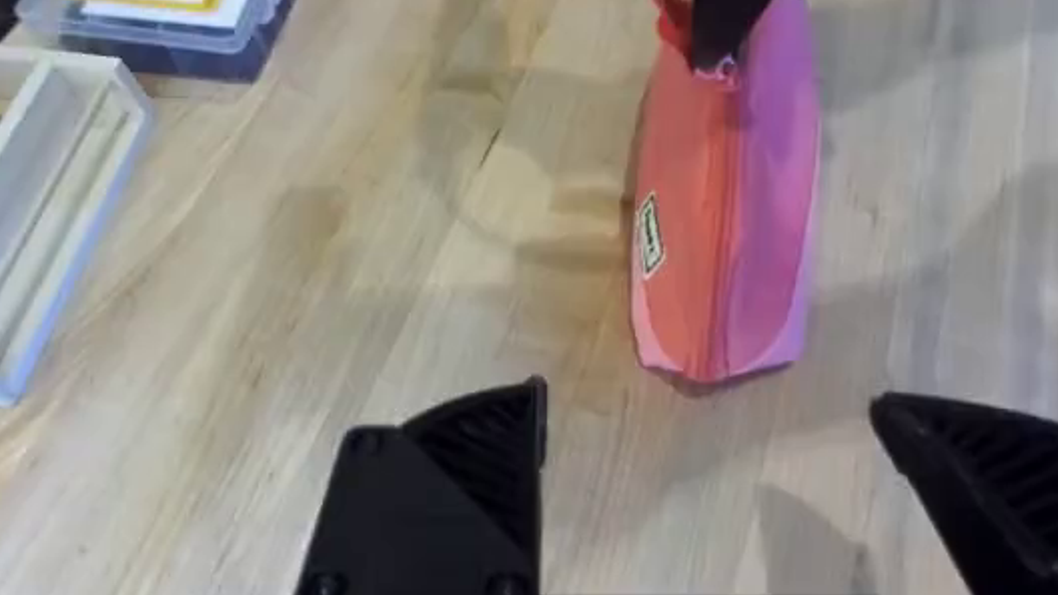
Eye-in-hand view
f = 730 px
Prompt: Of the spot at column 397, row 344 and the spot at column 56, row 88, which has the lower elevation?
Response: the spot at column 397, row 344

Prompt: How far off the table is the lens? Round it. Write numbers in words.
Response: thirty-two centimetres

